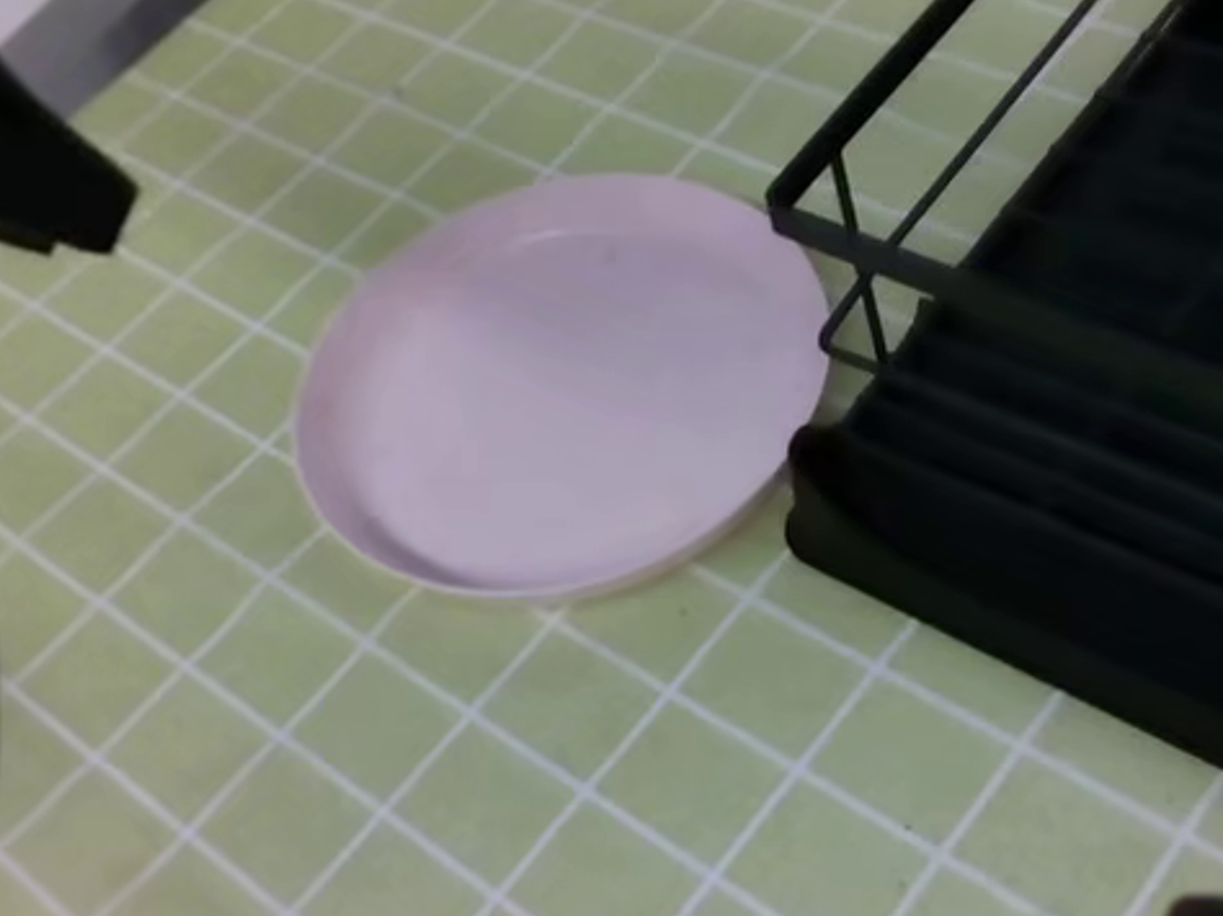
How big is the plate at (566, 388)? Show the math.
Physical size: about 19.7 cm
Opposite edges: (303, 388), (819, 388)
Apparent size = 819 - 303 = 516 px
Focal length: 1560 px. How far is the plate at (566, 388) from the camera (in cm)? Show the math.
Depth = focal length * physical size / apparent size = 1560 * 19.7 / 516 = 59.6 cm
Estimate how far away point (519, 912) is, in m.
0.481
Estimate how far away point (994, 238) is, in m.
0.563
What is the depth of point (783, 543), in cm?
52.9
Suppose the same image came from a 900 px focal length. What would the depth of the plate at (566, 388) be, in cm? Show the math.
Depth = focal length * physical size / apparent size = 900 * 19.7 / 516 = 34.4 cm
